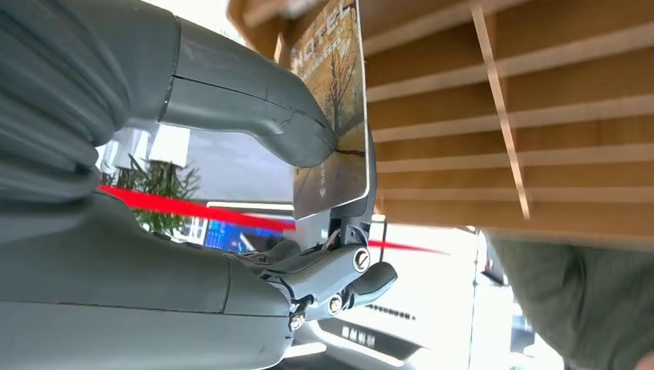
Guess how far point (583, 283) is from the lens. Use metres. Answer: 0.626
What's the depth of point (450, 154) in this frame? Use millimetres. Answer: 193
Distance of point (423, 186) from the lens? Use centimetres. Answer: 21.8
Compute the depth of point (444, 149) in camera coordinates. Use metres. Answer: 0.194
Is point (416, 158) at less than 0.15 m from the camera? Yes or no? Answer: No.
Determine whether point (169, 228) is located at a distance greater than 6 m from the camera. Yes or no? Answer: No.
